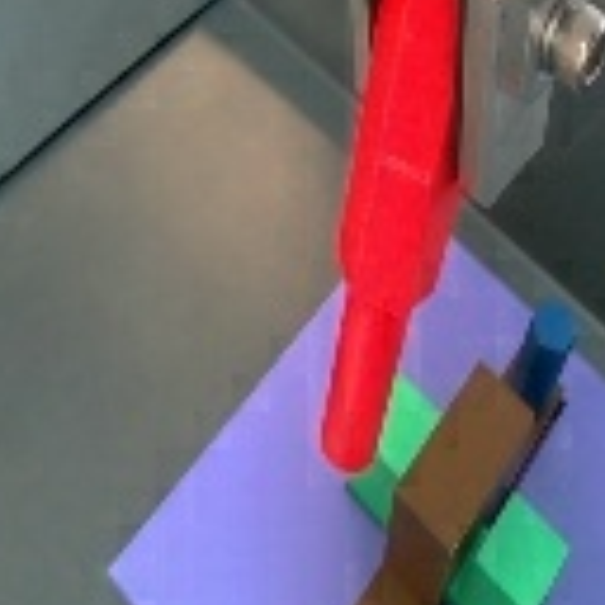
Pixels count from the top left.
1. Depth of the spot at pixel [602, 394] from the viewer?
394 mm
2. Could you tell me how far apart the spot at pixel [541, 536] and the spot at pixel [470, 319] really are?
126 mm
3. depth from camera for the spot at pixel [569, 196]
457 mm
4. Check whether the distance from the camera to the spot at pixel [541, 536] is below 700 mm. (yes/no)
yes
